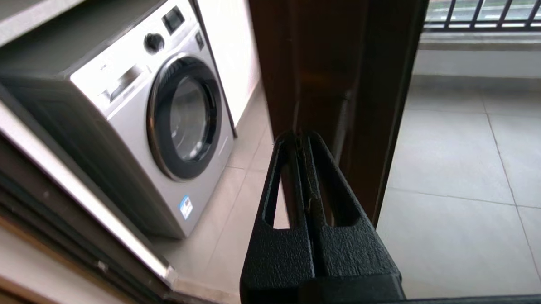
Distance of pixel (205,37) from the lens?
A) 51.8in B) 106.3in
A

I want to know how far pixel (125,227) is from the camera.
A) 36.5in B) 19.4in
A

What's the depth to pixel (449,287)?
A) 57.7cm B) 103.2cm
B

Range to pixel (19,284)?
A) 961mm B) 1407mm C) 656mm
C

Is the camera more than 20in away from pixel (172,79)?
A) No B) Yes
B

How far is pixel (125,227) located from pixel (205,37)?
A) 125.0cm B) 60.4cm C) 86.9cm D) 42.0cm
C

